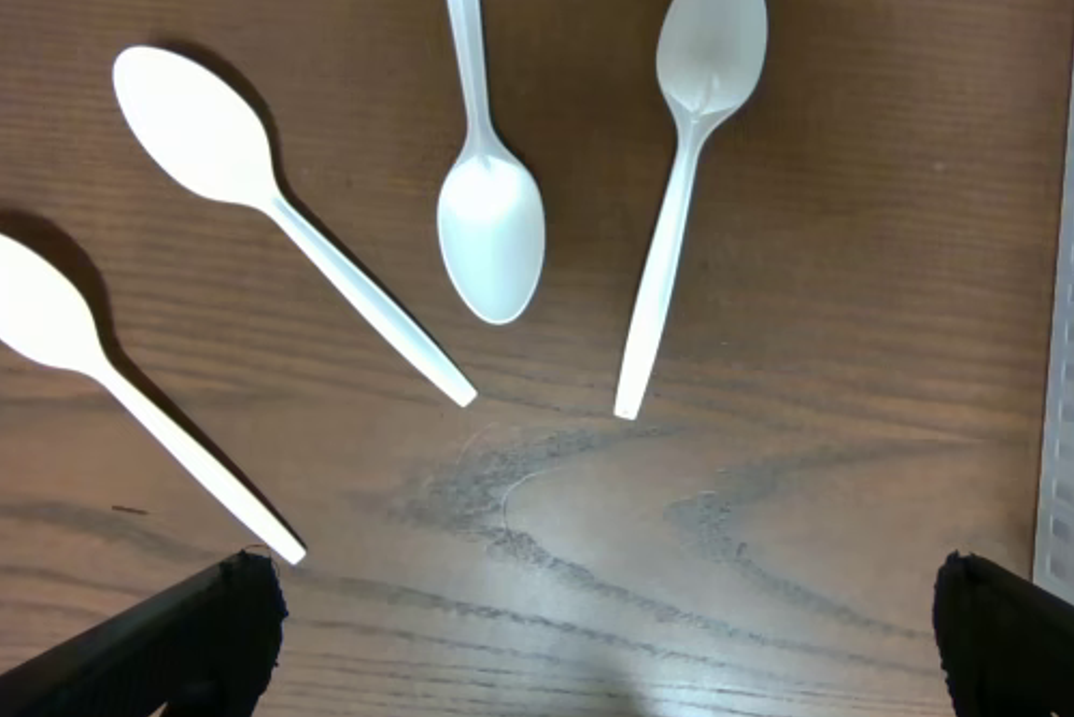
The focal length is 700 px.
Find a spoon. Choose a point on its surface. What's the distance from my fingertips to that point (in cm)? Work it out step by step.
Where the fingertips would meet: pixel (593, 592), depth: about 9.5 cm
Spoon: pixel (194, 125), depth: about 24.6 cm
Ahead = object depth - fingertip depth = 24.6 - 9.5 = 15.1 cm
Right of the fingertips: about -14.3 cm
Down from the fingertips: about -11.1 cm
Distance = sqrt(ahead^2 + right^2 + down^2) = sqrt(15.1^2 + (-14.3)^2 + (-11.1)^2) = 23.6 cm
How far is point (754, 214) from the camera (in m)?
0.25
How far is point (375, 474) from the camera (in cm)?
26.0
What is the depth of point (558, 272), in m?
0.25
